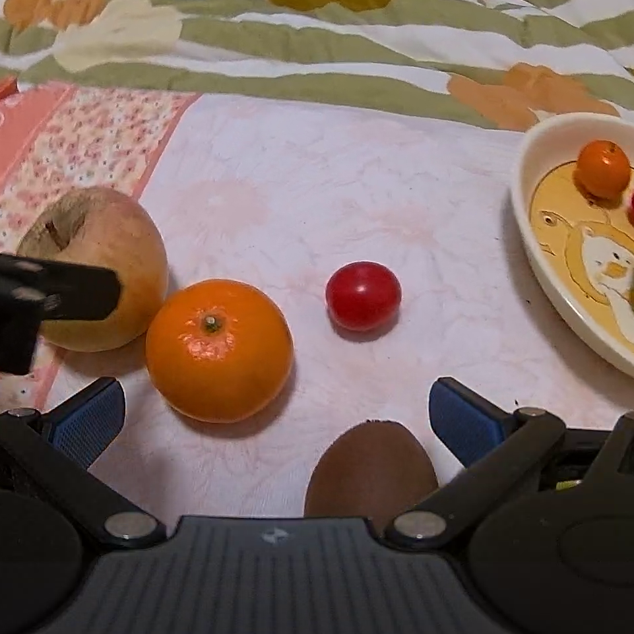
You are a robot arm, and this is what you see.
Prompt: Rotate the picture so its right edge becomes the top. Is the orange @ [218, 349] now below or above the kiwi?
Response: below

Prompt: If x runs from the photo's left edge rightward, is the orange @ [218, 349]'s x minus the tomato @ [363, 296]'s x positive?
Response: no

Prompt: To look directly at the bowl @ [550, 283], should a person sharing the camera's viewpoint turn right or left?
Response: right

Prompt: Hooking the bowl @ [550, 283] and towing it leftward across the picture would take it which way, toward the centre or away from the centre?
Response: toward the centre

